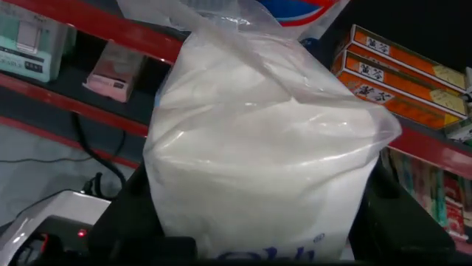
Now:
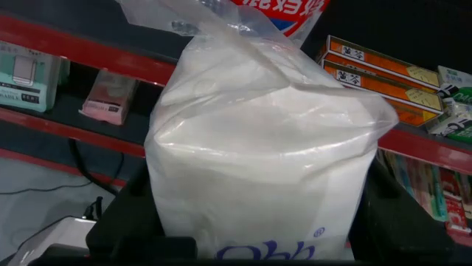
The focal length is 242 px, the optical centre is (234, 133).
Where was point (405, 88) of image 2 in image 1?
[429, 88]
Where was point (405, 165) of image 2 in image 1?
[410, 168]
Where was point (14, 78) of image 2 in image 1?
[17, 44]
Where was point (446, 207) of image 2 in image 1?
[446, 213]
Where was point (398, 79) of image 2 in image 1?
[423, 78]
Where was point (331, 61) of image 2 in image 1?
[354, 53]
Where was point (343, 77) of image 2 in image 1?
[365, 70]
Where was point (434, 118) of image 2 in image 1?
[456, 122]
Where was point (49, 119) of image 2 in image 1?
[52, 90]
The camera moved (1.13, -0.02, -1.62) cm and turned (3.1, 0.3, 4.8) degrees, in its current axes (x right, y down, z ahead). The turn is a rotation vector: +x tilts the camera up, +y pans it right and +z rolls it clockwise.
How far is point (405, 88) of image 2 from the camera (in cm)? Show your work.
Match in image 1: (429, 88)
Lens distortion: small
With the camera's turn undone = (429, 88) rotated by (-3.1, -0.3, -4.8) degrees = (421, 86)
Disparity in x = 421 - 405 = 16 px
Pixels from centre = 421 - 234 = 187 px
Depth = (focal length * move right - pixels from centre * move ahead) / disparity = (242 * 1.13 - 187 * (-1.62)) / 16 = (273.46 - (-302.94)) / 16 = 576.4 / 16 = 36.0 cm
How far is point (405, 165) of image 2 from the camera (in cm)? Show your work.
Match in image 1: (410, 168)
Lens distortion: small
With the camera's turn undone = (410, 168) rotated by (-3.1, -0.3, -4.8) degrees = (412, 166)
Disparity in x = 412 - 405 = 7 px, too small to triangulate
Depth: about 82.0 cm
